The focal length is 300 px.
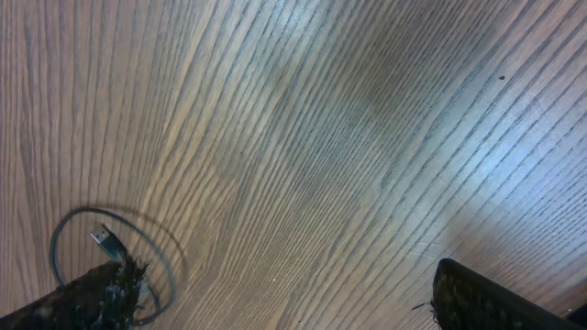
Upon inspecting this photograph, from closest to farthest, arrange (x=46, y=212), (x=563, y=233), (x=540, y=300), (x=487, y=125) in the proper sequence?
(x=487, y=125), (x=563, y=233), (x=540, y=300), (x=46, y=212)

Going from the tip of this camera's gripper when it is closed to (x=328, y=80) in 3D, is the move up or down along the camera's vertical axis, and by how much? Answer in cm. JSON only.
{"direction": "up", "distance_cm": 9.1}

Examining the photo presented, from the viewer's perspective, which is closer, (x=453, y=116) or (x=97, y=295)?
(x=97, y=295)

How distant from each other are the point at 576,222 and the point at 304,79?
0.725ft

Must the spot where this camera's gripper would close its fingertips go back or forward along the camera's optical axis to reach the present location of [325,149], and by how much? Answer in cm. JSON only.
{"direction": "forward", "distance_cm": 12.5}

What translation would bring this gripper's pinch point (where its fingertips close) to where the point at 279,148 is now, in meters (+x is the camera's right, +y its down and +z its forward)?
(-0.009, -0.047, 0.131)

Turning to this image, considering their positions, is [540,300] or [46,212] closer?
[540,300]

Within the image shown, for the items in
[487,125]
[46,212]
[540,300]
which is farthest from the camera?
[46,212]

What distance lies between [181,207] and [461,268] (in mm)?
234

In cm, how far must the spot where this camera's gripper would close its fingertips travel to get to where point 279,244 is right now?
17.5

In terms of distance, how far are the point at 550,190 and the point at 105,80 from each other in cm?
33.3

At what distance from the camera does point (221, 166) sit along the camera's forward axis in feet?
0.790

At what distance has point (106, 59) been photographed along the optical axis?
218 millimetres

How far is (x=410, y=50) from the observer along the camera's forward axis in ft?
0.602

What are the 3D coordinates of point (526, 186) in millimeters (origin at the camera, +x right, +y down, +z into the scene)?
(166, 16, 208)

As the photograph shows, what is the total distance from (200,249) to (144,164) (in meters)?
0.095

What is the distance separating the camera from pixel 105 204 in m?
0.279

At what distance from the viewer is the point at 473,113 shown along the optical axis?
0.193 meters

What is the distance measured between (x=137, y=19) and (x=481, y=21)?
0.717ft

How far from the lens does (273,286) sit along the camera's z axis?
0.289 metres

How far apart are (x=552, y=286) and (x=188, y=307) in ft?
1.115

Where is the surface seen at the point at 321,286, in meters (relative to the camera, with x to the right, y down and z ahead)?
(0.029, 0.115, 0.279)

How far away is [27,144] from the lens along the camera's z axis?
0.264 metres

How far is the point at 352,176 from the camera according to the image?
226mm

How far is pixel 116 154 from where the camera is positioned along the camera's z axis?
25.3 cm

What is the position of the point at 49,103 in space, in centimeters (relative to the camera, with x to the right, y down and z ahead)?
(-19.8, -5.0, 24.2)

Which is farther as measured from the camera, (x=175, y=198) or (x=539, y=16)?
(x=175, y=198)
